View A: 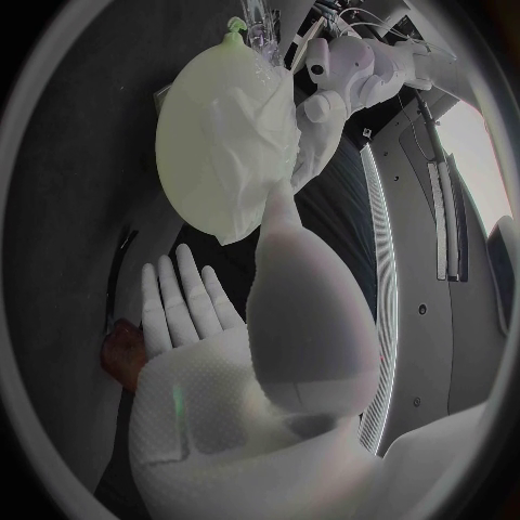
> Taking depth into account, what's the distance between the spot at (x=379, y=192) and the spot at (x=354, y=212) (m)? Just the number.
0.76
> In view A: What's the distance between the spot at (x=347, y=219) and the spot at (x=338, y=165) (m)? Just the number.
0.63
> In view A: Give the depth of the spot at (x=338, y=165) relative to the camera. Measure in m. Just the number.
1.41
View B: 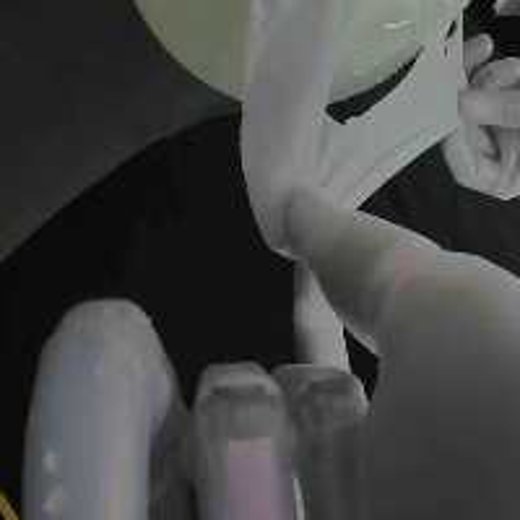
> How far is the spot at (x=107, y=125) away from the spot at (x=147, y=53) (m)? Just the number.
0.06
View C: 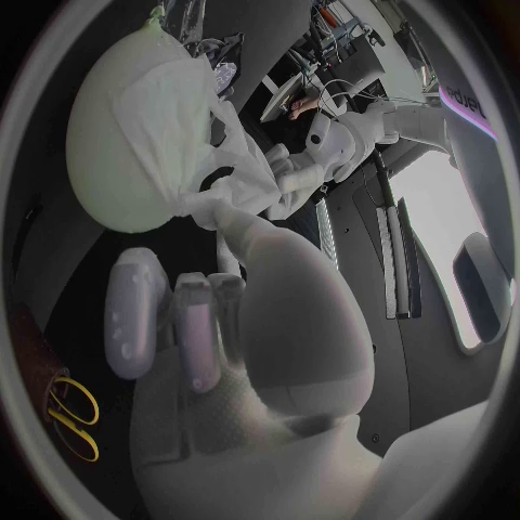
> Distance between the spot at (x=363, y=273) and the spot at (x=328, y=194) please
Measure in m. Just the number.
1.74
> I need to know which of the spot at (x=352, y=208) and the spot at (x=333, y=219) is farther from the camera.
spot at (x=333, y=219)
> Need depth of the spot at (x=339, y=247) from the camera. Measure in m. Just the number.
1.80
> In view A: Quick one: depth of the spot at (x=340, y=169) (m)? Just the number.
1.40
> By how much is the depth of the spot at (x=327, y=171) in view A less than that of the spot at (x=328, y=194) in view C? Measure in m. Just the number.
1.33
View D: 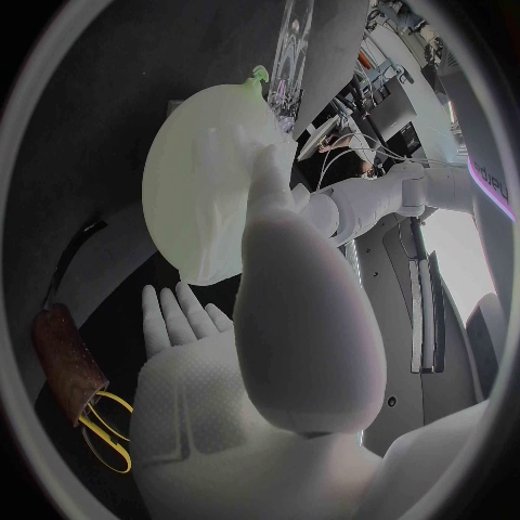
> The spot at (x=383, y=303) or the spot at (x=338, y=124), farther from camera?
spot at (x=383, y=303)
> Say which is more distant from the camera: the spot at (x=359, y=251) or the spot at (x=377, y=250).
spot at (x=359, y=251)
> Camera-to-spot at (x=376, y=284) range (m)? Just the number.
1.49
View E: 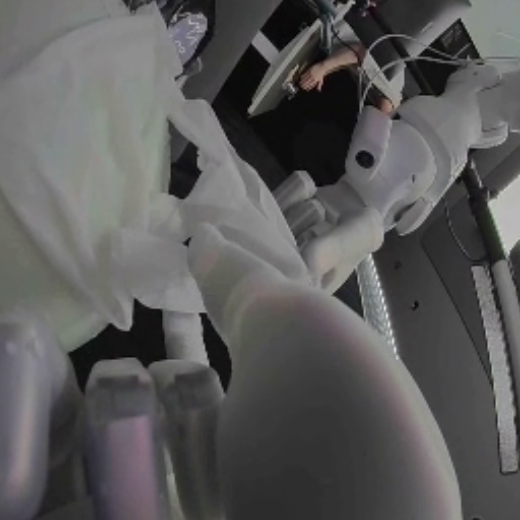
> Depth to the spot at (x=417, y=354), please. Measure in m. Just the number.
1.62
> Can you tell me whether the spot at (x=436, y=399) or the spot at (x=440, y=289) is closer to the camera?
spot at (x=436, y=399)
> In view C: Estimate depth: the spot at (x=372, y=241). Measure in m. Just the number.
1.37
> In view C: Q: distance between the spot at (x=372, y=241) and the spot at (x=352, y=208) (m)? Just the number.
0.68
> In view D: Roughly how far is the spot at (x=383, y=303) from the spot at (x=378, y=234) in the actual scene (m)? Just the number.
1.15
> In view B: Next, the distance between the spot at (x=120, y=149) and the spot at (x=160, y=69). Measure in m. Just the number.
0.07
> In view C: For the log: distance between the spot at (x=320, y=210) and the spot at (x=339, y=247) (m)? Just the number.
1.00
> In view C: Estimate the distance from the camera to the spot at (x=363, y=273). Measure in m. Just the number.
1.32
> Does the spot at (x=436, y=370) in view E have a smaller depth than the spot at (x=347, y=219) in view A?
no
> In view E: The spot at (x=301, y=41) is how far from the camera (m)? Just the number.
1.23
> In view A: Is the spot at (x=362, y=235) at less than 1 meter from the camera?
no
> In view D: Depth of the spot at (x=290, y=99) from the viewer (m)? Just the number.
0.22
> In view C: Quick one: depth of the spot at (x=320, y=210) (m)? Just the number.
2.57
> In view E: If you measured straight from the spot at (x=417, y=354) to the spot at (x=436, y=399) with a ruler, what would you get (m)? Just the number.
0.33
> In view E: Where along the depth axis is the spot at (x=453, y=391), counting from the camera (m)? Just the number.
1.24
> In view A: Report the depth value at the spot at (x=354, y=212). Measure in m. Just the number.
1.29
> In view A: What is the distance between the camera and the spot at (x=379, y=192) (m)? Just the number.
1.48
